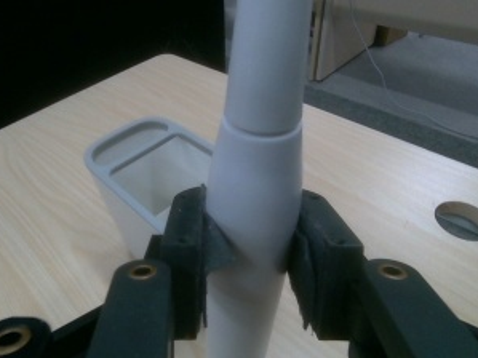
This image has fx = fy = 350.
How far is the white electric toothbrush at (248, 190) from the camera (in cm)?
8.7
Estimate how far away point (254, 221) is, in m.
0.09
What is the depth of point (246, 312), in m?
0.11
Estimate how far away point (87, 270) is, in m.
0.32
